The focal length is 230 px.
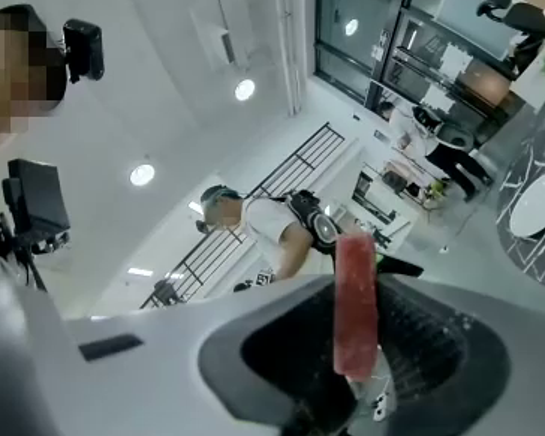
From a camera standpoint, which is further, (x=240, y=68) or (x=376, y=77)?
(x=240, y=68)

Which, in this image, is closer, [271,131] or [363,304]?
[363,304]

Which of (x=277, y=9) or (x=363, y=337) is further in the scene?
(x=277, y=9)

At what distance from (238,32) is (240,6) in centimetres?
51.1

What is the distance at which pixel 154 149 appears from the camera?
4.767m

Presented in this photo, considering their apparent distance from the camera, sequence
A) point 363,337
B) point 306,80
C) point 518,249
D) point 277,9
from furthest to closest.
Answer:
point 306,80 > point 277,9 > point 518,249 > point 363,337

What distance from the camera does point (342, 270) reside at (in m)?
0.104

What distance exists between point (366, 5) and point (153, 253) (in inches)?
277.41

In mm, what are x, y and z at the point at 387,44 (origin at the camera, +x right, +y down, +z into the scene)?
(1843, -3054, 2861)

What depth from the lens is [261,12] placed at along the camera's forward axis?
356.6 centimetres

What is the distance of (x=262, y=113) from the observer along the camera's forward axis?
231.39 inches

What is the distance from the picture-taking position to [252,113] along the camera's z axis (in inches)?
223.37

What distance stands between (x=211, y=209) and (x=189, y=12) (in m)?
4.007

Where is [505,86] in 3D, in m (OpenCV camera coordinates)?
(3.327, -1.843, 1.759)

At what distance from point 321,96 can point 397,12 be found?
2.995 m

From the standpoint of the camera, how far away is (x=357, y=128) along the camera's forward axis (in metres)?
4.944

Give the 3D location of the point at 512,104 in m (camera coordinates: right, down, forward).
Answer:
(3.574, -1.611, 1.848)

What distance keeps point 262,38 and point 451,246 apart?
17.415ft

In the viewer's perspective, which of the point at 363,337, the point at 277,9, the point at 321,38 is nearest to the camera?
the point at 363,337

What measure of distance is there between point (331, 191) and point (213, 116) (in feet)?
10.897

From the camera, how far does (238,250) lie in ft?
17.557

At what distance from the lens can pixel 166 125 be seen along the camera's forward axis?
4.565m

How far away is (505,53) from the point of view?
1412 millimetres
